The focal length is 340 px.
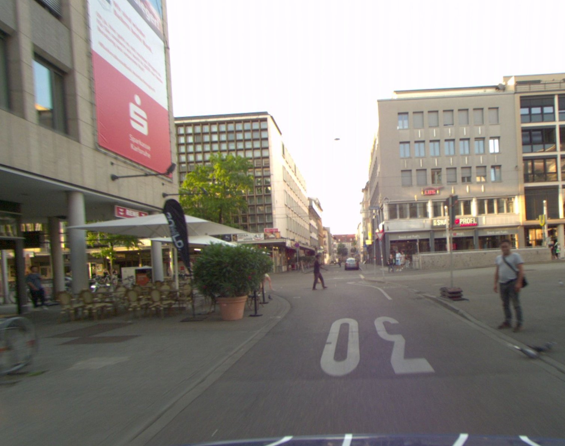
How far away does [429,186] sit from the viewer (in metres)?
35.9

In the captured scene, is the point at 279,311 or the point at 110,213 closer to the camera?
the point at 279,311

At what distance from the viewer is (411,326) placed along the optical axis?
275 inches

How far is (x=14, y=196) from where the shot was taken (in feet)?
40.1

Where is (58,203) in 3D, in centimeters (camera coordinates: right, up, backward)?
(-727, 54, -1341)

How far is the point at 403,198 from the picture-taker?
36403 mm

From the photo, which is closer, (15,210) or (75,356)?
(75,356)

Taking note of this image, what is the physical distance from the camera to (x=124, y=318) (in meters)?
11.0

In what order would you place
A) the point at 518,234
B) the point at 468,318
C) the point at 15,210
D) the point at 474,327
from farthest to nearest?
the point at 518,234, the point at 15,210, the point at 468,318, the point at 474,327

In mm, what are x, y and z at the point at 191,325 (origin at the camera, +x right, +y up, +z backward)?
(-2258, -2689, -9235)

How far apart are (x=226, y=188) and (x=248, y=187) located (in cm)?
449

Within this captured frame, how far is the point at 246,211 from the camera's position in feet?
116

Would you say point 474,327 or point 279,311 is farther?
point 279,311

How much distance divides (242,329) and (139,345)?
84.0 inches

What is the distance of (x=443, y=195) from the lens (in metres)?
35.5

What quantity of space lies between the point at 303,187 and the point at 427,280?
47236 millimetres

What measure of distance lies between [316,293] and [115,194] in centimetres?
840

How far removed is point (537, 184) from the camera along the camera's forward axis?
33499mm

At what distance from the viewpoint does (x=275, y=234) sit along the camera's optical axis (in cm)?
3764

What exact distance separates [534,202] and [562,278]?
1072 inches

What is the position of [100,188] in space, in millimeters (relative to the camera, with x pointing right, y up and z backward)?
(-5643, 1012, -12649)

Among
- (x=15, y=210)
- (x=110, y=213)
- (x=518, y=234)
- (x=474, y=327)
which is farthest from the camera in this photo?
(x=518, y=234)

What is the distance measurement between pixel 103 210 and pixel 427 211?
102 ft
